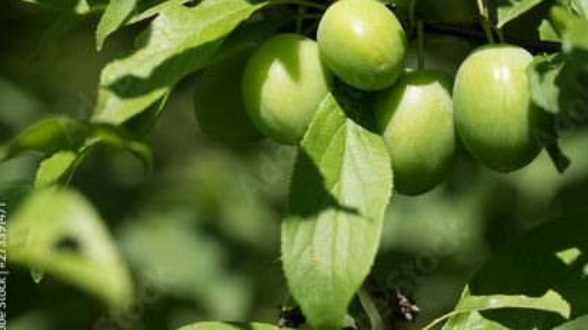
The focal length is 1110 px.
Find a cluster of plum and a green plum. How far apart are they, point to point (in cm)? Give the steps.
Cluster of plum: pixel (394, 92), depth ≈ 29.1 cm
Green plum: pixel (418, 129), depth ≈ 28.5 cm
Offset in the image plane ≈ 1.1 cm
Depth offset = 29.1 − 28.5 = 0.6 cm
Total distance = √(offset in the image plane² + depth offset²) = √(1.1² + 0.6²) = 1.3 cm
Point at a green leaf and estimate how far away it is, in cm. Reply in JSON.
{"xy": [336, 210], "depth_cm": 26.8}
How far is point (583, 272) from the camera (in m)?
0.305
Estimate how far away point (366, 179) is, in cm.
27.3
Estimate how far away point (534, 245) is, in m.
0.316
